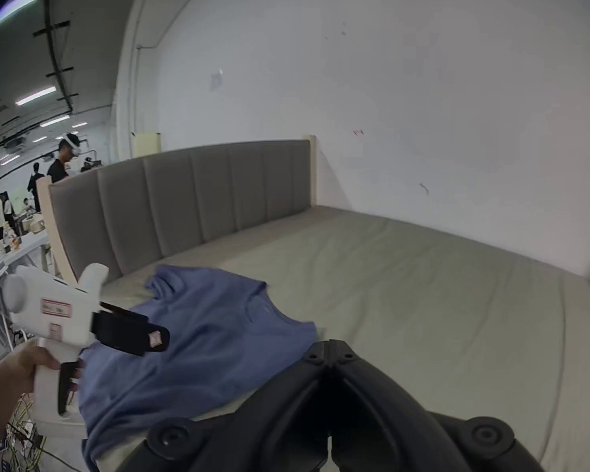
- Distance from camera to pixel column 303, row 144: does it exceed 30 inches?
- Yes.
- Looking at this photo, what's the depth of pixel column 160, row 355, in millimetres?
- 331 millimetres.
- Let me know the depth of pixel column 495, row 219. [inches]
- 25.3 inches.
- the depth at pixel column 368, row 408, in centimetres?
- 5.6 centimetres.
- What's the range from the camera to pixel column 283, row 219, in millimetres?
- 1033 millimetres.
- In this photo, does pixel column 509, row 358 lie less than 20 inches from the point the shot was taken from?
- Yes.
